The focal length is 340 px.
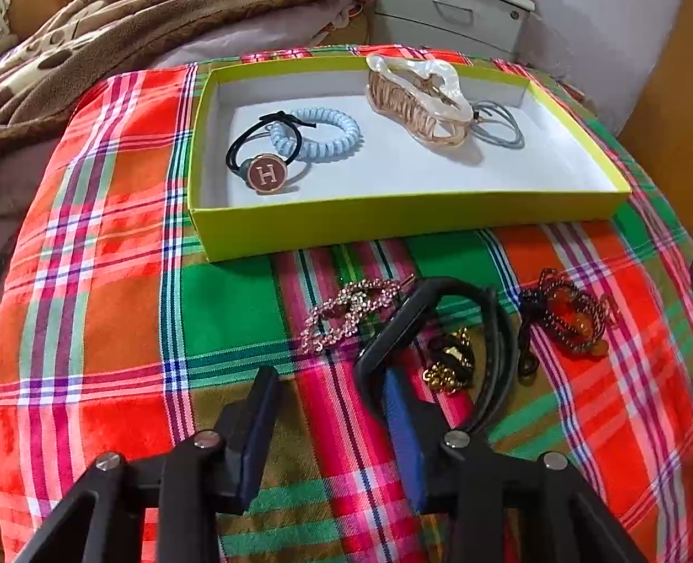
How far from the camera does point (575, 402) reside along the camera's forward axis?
0.419 ft

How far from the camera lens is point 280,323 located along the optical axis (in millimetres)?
136

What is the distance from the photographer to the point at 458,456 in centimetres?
7.0

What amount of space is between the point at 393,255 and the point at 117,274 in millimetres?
134

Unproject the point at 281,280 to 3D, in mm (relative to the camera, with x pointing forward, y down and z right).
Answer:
(147, 0, -28)

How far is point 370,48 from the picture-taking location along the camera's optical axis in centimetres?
29.1

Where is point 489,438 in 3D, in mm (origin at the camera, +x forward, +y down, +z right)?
(118, 63, 58)

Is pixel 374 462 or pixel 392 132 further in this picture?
pixel 392 132

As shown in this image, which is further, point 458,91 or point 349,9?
point 349,9

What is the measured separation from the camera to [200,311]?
13.3 centimetres

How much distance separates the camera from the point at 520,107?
26.4 cm

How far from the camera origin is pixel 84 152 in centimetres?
17.9

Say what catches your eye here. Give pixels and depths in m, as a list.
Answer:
- red-green plaid cloth (114,327): 0.123 m
- black hairband (453,355): 0.126 m

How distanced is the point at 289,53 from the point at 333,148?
17.7 centimetres

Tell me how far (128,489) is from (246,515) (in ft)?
0.173

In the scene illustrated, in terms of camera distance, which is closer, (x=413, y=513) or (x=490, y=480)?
(x=490, y=480)

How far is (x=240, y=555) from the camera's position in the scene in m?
0.086

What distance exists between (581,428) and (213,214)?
0.620 feet
